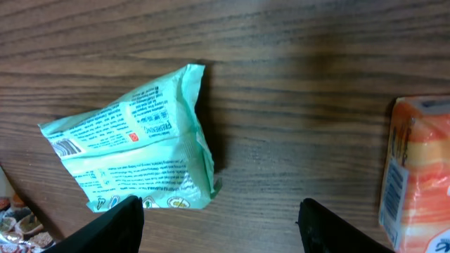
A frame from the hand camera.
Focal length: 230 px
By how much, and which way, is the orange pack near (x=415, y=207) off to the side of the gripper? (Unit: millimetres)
Right by 84mm
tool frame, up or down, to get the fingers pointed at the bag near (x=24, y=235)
Down
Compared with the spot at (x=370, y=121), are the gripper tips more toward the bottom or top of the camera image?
Bottom
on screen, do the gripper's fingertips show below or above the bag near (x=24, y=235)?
Above
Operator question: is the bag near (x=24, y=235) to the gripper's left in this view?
Yep
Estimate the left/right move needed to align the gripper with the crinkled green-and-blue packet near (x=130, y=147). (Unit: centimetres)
Left by 5.2cm
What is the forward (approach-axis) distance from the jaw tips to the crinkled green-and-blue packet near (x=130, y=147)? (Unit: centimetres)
3.9cm
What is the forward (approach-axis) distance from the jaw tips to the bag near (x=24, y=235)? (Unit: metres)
0.074m
